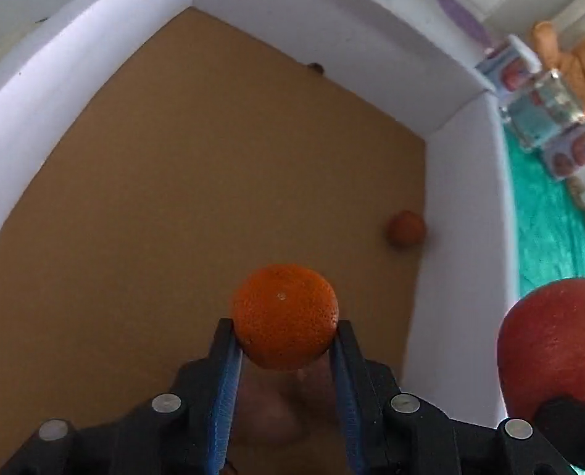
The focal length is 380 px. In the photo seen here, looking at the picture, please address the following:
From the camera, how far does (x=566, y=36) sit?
192.5cm

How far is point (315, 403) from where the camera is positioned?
20.7cm

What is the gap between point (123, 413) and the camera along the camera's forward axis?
0.179 metres

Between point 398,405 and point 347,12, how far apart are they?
308mm

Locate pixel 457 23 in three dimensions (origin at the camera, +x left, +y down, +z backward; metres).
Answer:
(-1.062, -1.360, -1.986)

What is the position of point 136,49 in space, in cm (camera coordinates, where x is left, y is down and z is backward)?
(12.5, -15.2, -26.3)

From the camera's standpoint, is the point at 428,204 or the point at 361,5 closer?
the point at 361,5

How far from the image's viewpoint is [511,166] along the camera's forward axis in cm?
47.6

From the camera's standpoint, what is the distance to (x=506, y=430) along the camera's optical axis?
6.7cm

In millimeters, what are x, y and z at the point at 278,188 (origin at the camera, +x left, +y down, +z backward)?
(10, -36, -277)

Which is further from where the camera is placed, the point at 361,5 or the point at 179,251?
the point at 361,5

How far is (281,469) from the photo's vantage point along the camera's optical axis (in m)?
0.203

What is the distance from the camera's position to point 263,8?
11.54 inches

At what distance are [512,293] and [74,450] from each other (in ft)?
0.762

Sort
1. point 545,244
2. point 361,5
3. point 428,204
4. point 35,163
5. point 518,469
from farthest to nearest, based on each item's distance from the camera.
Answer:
point 545,244, point 428,204, point 361,5, point 35,163, point 518,469

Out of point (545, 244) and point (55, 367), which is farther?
point (545, 244)

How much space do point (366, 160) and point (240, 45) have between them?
0.156 metres

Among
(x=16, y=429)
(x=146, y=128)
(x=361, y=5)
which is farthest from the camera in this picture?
(x=361, y=5)

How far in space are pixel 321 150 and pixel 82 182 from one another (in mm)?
188

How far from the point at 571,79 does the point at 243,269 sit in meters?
2.402

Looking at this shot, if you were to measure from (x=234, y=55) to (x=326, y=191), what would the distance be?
14.7cm

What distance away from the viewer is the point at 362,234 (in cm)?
29.6

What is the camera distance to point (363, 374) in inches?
3.63
